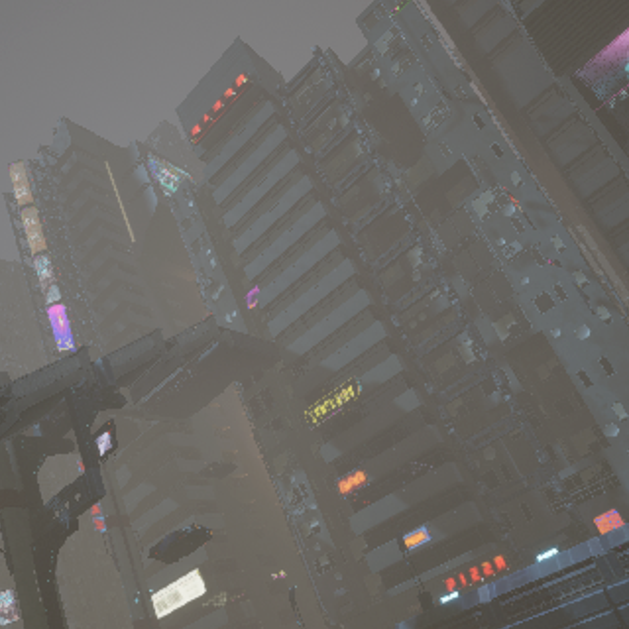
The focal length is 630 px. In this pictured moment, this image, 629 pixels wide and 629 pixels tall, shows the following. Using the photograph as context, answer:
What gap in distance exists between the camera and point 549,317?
43.7m

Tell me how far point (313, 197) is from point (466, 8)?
19.1 metres

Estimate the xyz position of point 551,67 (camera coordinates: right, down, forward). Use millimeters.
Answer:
(15709, -15850, 45979)

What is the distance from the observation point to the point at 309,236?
177ft

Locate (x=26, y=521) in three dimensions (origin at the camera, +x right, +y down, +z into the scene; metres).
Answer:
(-15.96, 11.47, 33.02)

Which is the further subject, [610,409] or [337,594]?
[337,594]

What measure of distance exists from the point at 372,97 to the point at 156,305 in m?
33.0

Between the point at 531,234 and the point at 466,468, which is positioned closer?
the point at 466,468

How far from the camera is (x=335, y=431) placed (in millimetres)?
48113

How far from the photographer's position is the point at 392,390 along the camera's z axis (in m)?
46.2

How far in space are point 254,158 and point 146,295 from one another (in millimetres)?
23026

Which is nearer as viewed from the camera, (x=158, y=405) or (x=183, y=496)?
(x=158, y=405)

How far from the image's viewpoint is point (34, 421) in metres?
36.1

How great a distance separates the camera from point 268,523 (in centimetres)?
6422

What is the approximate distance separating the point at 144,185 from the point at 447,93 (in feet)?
131

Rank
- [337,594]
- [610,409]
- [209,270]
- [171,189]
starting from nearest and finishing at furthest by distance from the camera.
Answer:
1. [610,409]
2. [337,594]
3. [209,270]
4. [171,189]

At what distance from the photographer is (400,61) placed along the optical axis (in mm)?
56465

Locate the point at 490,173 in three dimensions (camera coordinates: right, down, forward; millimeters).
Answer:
(12816, -9797, 49000)

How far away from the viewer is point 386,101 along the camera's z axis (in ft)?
184

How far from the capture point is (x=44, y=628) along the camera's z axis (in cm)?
2945

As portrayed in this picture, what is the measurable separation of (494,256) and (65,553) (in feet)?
203

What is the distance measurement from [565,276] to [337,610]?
29372 mm

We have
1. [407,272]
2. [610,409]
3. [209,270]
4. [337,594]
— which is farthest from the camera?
[209,270]
